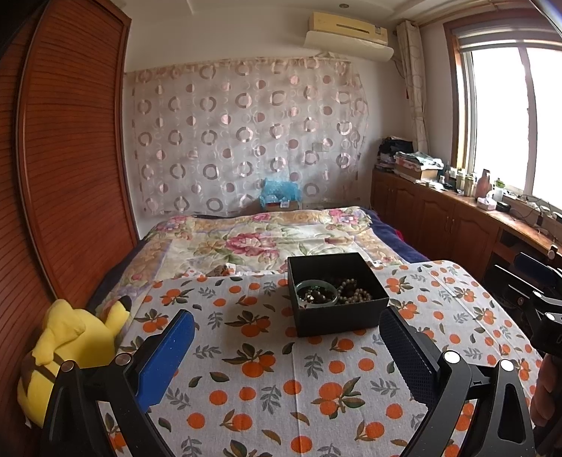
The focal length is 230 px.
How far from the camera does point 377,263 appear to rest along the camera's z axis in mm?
970

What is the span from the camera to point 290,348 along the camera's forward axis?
27.3 centimetres

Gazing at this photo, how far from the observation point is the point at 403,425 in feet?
0.493

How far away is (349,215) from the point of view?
4.945ft

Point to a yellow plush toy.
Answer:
[72,350]

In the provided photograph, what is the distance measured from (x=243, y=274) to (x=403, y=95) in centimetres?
246.9

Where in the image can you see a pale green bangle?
(317, 292)

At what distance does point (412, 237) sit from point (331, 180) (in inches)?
37.35

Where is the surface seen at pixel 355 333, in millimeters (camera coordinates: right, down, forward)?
(106, 148, 289)

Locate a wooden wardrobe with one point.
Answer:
(64,159)

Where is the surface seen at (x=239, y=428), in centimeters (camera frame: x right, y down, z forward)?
(-4.5, 20.5, 16.8)

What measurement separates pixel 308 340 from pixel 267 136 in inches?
78.46

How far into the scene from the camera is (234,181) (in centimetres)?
210.0

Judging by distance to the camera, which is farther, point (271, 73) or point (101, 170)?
point (271, 73)

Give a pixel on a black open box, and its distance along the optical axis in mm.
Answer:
(337, 316), 276 mm

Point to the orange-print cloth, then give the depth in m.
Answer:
(273, 383), 0.224 m

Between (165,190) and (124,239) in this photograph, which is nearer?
(124,239)

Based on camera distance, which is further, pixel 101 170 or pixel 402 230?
pixel 402 230

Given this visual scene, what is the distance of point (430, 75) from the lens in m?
1.504

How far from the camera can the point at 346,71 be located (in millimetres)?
1809

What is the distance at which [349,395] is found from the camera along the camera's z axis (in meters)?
0.201

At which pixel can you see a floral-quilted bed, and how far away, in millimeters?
(266, 238), 1259 millimeters

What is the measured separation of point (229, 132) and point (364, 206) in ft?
5.134
